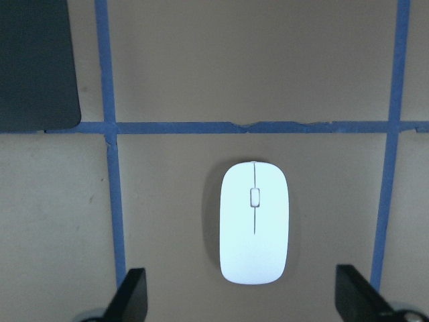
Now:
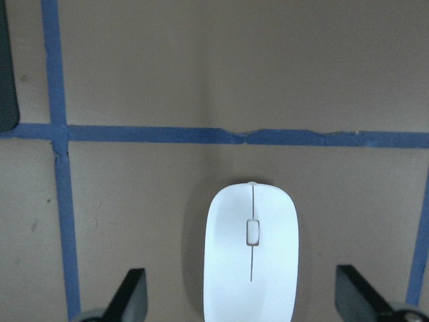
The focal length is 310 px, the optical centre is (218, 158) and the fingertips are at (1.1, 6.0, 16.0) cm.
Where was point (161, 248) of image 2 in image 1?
[186, 214]
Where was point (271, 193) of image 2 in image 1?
[268, 168]
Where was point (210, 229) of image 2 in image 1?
[223, 196]
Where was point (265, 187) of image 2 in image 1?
[263, 164]
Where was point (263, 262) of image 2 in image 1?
[263, 220]
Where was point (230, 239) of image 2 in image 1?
[238, 203]
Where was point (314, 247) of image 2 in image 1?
[301, 210]
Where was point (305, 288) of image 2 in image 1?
[296, 242]
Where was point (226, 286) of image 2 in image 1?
[236, 239]
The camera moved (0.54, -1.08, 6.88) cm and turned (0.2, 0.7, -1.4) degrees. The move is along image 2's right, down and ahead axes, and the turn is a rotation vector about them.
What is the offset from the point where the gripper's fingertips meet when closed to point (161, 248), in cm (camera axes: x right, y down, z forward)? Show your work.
Same point in image 1: (186, 214)
Lens distortion: small
Corrected for the turn = (186, 214) rotated by (-0.2, -0.7, 1.4) degrees = (181, 214)
Disparity in y = 214 − 248 = -34 px
Pixels from centre = 214 − 158 = 56 px
Depth = (focal length × move down − pixels from centre × move ahead) ÷ disparity = (310 × (-1.08) − 56 × 6.88) ÷ (-34) = (-334.8 − 385.28) ÷ (-34) = -720.08 ÷ (-34) = 21.2 cm
Right of the camera = (x − centre x) × depth ÷ focal length = (161 − 218) × 21.2 ÷ 310 = -3.9 cm
Down from the camera = (y − centre y) × depth ÷ focal length = (248 − 158) × 21.2 ÷ 310 = 6.2 cm
From the fingertips = (right, down, depth) − fingertips = (-3.9, 6.2, 21.2) − (1.1, 6.0, 16.0) = (-5.0, 0.2, 5.2) cm
Would closing now pinch that exact spot? no
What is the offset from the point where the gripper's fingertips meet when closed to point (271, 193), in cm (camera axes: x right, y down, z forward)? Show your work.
Same point in image 1: (268, 168)
Lens distortion: small
Corrected for the turn = (268, 168) rotated by (-0.2, -0.7, 1.4) degrees = (264, 170)
Disparity in y = 170 − 193 = -23 px
Pixels from centre = 170 − 158 = 12 px
Depth = (focal length × move down − pixels from centre × move ahead) ÷ disparity = (310 × (-1.08) − 12 × 6.88) ÷ (-23) = (-334.8 − 82.56) ÷ (-23) = -417.36 ÷ (-23) = 18.1 cm
Right of the camera = (x − centre x) × depth ÷ focal length = (271 − 218) × 18.1 ÷ 310 = 3.1 cm
Down from the camera = (y − centre y) × depth ÷ focal length = (193 − 158) × 18.1 ÷ 310 = 2.0 cm
From the fingertips = (right, down, depth) − fingertips = (3.1, 2.0, 18.1) − (1.1, 6.0, 16.0) = (2.0, -4.0, 2.1) cm
Would closing now pinch that exact spot? no
